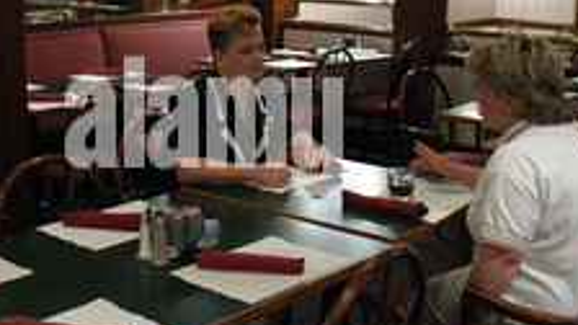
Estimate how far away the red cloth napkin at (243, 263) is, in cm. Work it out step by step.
Edges: (195, 258), (304, 267)
Real span ≈ 27.9 cm
Span in the image = sqrt((304 - 195)^2 + (267 - 258)^2) = 109 px
Focal length ≈ 930 px
Depth = focal length * real span / span in the image = 930 * 27.9 / 109 = 238.0 cm
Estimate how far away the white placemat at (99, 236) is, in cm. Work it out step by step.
Edges: (41, 231), (147, 204)
Real span ≈ 31.5 cm
Span in the image = sqrt((147 - 41)^2 + (231 - 204)^2) = 109 px
Depth = focal length * real span / span in the image = 930 * 31.5 / 109 = 268.8 cm
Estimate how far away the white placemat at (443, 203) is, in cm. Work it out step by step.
Edges: (413, 196), (472, 196)
Real span ≈ 19.2 cm
Span in the image = 472 - 413 = 59 px
Depth = focal length * real span / span in the image = 930 * 19.2 / 59 = 302.6 cm
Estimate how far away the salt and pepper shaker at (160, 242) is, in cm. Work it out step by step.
Edges: (160, 211), (160, 266)
Real span ≈ 14.3 cm
Span in the image = 266 - 211 = 55 px
Depth = focal length * real span / span in the image = 930 * 14.3 / 55 = 241.8 cm
